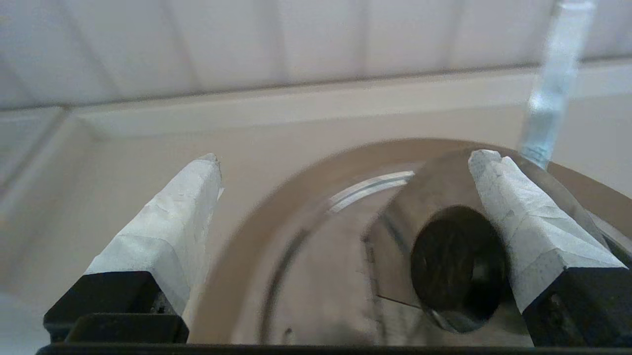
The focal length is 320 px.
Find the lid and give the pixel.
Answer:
(320, 276)

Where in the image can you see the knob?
[456, 268]

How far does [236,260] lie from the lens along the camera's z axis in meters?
0.20
